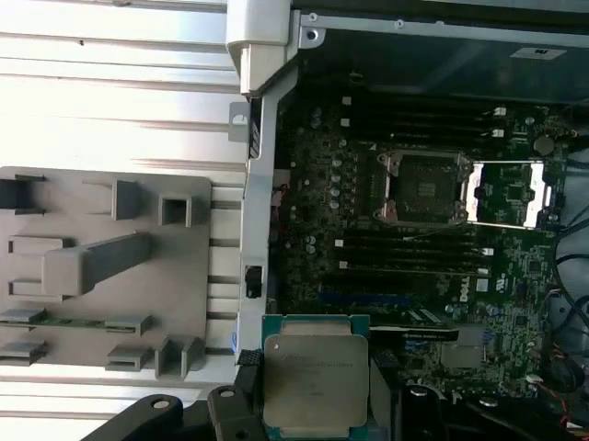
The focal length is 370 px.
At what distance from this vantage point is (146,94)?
369 millimetres

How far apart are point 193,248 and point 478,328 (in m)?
0.307

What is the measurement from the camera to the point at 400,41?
0.755 ft

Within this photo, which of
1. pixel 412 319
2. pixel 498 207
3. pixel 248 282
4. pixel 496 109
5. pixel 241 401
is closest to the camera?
pixel 241 401

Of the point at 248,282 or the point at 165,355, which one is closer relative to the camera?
the point at 248,282

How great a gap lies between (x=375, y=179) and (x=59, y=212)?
32.4cm

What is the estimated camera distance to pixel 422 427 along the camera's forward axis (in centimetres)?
9.0

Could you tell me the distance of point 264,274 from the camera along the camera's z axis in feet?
0.717

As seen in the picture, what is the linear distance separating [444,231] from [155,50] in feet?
1.141

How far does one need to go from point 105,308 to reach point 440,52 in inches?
15.29

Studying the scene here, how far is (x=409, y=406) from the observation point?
0.329ft

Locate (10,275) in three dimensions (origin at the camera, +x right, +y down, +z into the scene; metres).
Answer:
(-0.295, 0.052, 0.374)

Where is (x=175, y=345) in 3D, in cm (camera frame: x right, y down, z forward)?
(-12.4, 12.6, 37.7)

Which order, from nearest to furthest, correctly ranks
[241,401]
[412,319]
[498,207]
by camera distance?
[241,401]
[412,319]
[498,207]

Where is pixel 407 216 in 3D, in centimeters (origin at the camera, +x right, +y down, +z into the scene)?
(11.5, -0.9, 36.9)

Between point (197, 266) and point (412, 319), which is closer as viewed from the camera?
point (412, 319)

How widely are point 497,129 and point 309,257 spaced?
224mm

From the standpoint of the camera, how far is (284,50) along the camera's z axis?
0.209 m

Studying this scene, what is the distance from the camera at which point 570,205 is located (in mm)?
389

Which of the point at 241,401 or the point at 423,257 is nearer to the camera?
the point at 241,401

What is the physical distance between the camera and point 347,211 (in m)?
0.369

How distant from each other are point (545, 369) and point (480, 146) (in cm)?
25.0

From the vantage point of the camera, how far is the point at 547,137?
14.25 inches
